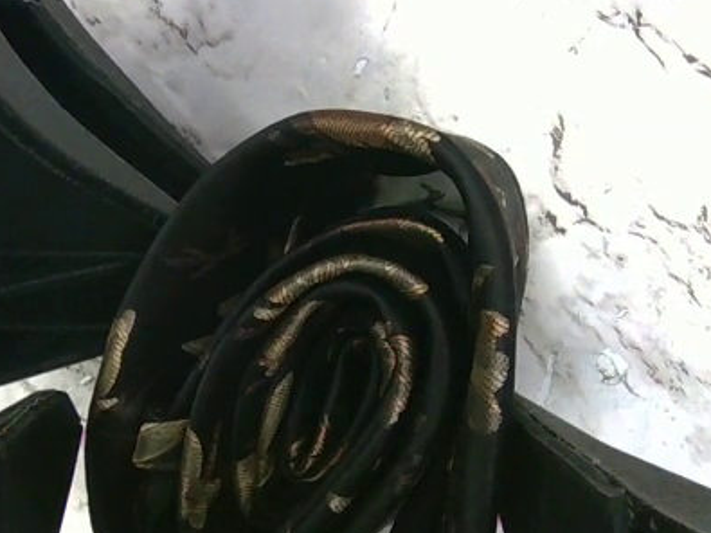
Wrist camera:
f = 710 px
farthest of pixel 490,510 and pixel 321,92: pixel 321,92
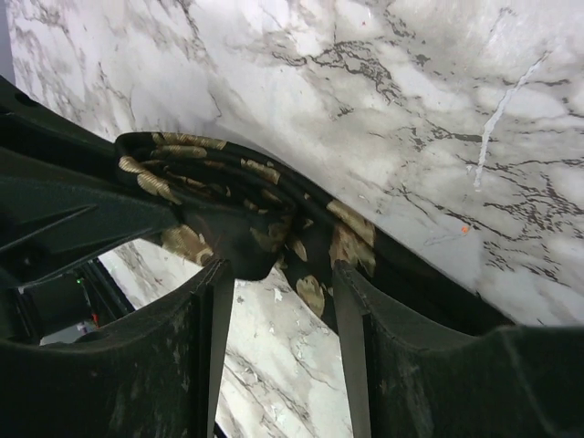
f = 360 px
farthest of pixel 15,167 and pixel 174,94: pixel 174,94
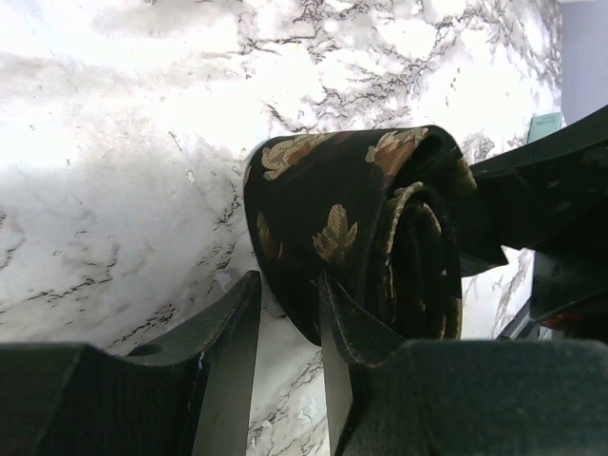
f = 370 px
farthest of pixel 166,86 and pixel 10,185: pixel 166,86
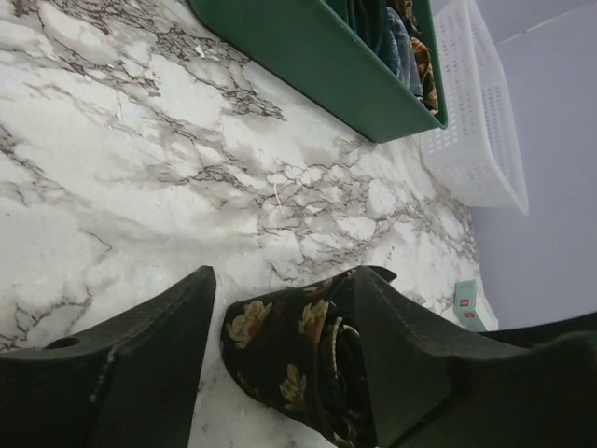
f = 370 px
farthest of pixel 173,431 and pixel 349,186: pixel 349,186
